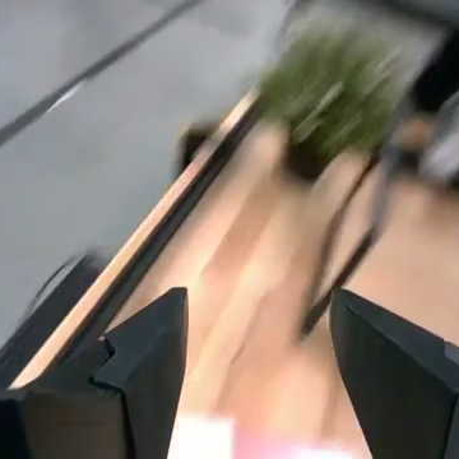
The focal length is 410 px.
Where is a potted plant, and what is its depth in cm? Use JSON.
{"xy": [328, 94], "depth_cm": 45.2}
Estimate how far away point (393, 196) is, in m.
0.626
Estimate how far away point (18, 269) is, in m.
1.370
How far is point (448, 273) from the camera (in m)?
0.526
